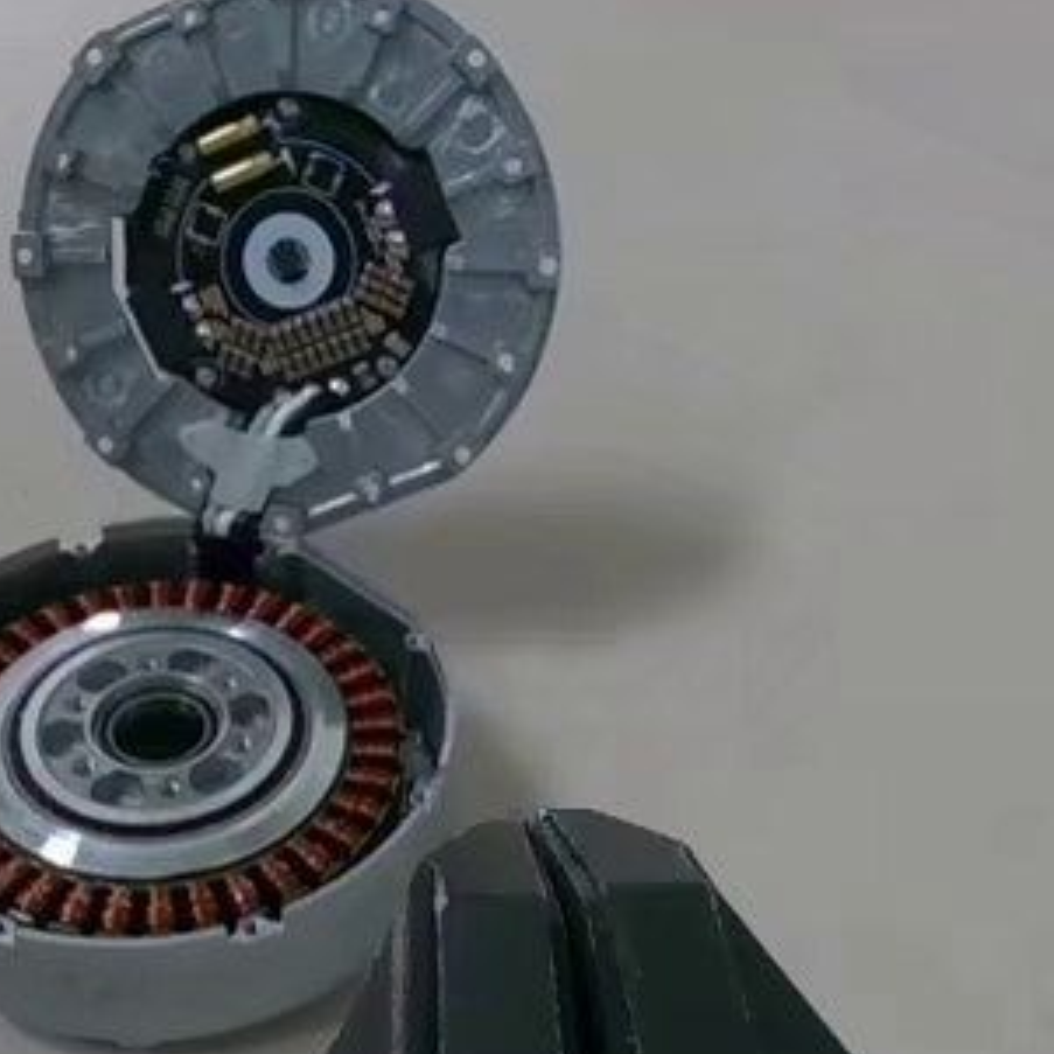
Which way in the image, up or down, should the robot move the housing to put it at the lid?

up

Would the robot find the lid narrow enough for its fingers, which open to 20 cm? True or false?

true

